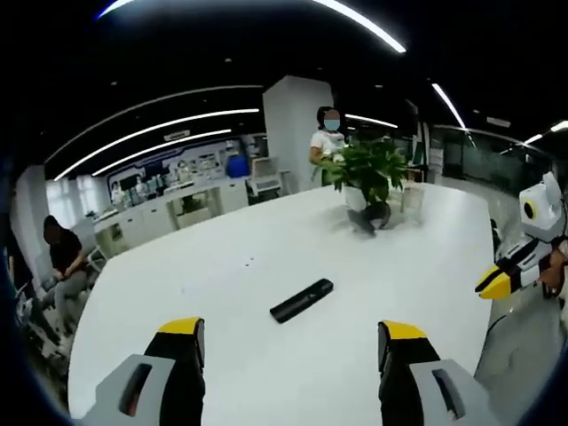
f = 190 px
What's the camera's distance to the surface at (420, 145)?
A) 1411 millimetres
B) 2111 millimetres
C) 3157 millimetres
A) 1411 millimetres

What is the distance between the surface at (351, 192) and the surface at (334, 315), measured point to point?
A) 243 millimetres
B) 350 millimetres
C) 168 millimetres
D) 504 millimetres
D) 504 millimetres

Please report the distance between the lens and the surface at (305, 157).
A) 590 millimetres
B) 2705 millimetres
C) 1264 millimetres
D) 276 millimetres
B) 2705 millimetres

What's the camera-distance offset of the surface at (351, 192) beyond the surface at (263, 382)?
A) 1021 millimetres
B) 232 millimetres
C) 487 millimetres
D) 111 millimetres
C) 487 millimetres

Ranking the surface at (223, 88) and the surface at (260, 208) by distance from the camera, which comes out farther?
A) the surface at (223, 88)
B) the surface at (260, 208)
A) the surface at (223, 88)

please estimate depth for the surface at (334, 315)
A) 550 millimetres
B) 326 millimetres
B) 326 millimetres

What's the 3D distance the surface at (260, 208) to the surface at (305, 157)?
A) 4181 millimetres
B) 914 millimetres
C) 1955 millimetres
C) 1955 millimetres

